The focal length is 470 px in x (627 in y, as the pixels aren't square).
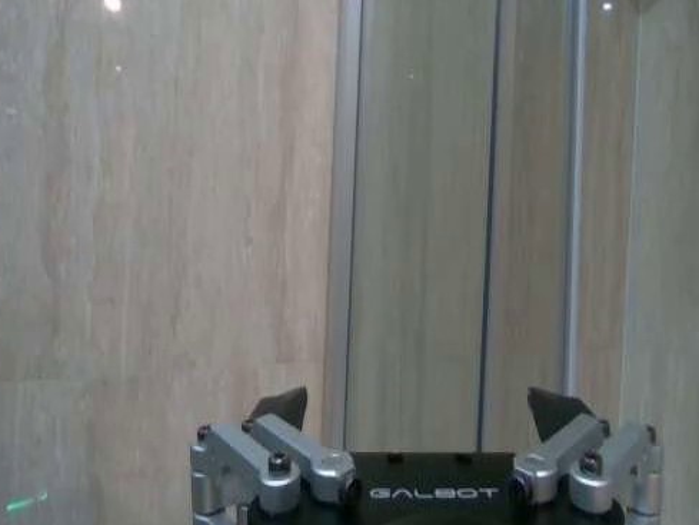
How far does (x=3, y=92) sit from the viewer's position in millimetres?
659

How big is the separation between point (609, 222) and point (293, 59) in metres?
0.872

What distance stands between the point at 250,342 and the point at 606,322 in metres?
0.911

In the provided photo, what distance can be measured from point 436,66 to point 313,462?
0.554 meters

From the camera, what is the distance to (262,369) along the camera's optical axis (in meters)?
0.811

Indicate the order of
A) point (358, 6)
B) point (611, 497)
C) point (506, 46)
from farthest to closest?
point (358, 6)
point (506, 46)
point (611, 497)

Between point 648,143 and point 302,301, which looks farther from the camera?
point 648,143

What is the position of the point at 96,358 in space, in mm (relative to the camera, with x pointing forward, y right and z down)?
(717, -365, 104)

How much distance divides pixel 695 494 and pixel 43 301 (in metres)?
1.299

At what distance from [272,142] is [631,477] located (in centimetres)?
71.4

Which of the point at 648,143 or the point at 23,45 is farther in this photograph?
the point at 648,143

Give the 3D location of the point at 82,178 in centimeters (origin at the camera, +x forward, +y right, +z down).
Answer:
(69.8, -37.7, -9.0)

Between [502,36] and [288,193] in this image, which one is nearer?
[502,36]

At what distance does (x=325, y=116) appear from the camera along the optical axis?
32.76 inches

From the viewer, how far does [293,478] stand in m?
0.136

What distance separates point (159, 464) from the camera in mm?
756

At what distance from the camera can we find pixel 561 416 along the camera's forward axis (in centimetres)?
17.4

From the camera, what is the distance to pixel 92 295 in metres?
0.710

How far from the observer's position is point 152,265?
738mm

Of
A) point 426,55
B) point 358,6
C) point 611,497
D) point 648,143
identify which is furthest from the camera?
point 648,143

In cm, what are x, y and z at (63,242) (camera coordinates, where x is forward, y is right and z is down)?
(69.4, -39.8, -2.2)

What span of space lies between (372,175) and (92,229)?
419 millimetres

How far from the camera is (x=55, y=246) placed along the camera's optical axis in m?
0.690
